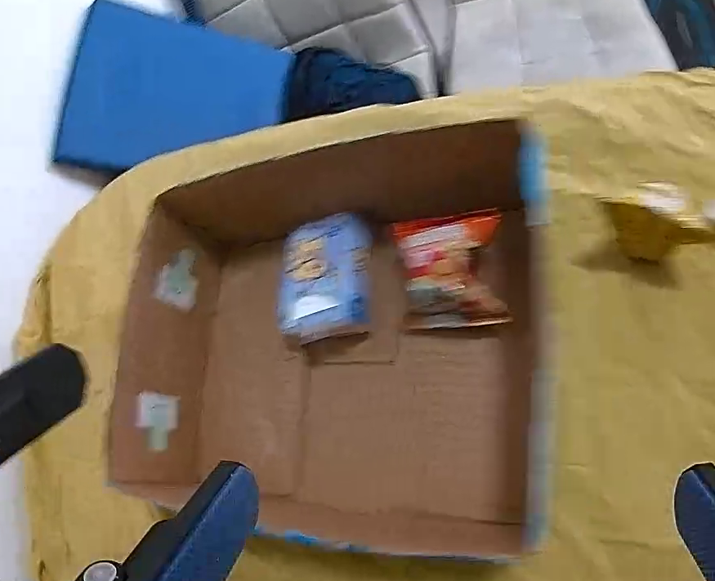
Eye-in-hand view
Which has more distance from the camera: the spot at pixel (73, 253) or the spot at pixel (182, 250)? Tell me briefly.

The farther one is the spot at pixel (73, 253).

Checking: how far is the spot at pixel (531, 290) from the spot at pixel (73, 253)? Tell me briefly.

approx 59.5 cm

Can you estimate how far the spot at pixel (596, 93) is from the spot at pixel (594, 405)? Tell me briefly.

About 26.6 cm, straight-line.

